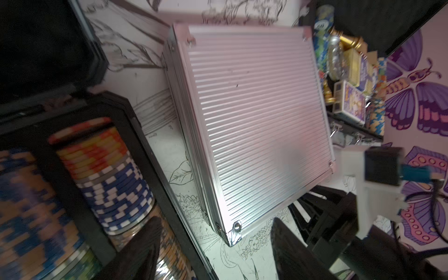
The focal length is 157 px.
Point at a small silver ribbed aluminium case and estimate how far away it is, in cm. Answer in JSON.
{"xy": [255, 121], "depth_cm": 17.6}
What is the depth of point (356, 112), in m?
0.319
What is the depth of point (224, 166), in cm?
15.6
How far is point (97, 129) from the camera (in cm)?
11.5
